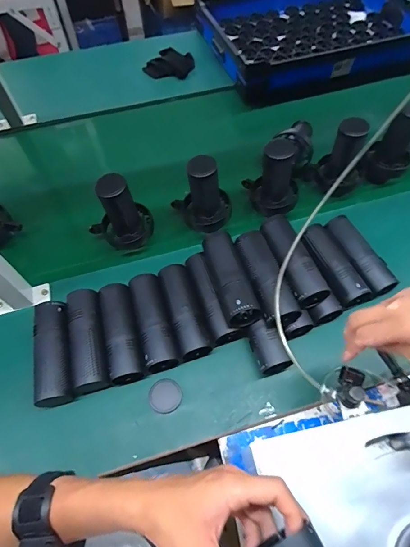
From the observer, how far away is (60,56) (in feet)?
3.727

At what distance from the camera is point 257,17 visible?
1.173m

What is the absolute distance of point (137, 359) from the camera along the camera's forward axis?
0.537m

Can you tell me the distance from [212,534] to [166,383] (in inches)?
12.00

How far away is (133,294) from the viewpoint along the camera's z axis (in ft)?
1.931

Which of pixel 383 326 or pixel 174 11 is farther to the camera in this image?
pixel 174 11

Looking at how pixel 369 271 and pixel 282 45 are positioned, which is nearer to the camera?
pixel 369 271

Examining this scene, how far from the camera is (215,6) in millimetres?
1154

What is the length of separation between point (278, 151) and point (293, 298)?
261 mm

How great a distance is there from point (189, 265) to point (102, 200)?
0.188 m

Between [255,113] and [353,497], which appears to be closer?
[353,497]

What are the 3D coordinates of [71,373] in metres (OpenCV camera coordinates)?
(-0.203, 0.152, 0.521)

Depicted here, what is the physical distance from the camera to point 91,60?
119.1 centimetres

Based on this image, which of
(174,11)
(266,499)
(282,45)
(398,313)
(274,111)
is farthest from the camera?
(174,11)

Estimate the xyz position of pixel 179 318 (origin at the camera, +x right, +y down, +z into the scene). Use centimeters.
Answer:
(-4.2, 7.4, 56.5)

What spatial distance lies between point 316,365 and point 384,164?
18.52 inches

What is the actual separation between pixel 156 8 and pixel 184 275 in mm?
2236

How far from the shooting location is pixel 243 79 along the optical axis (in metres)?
0.929

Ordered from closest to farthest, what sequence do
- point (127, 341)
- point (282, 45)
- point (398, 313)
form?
point (398, 313), point (127, 341), point (282, 45)

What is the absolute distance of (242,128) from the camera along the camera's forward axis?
1019mm

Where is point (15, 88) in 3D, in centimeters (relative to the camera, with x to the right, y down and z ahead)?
(-64.8, -63.2, 116.7)

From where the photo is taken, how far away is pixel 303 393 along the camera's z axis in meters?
0.538

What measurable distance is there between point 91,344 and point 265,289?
0.289 meters
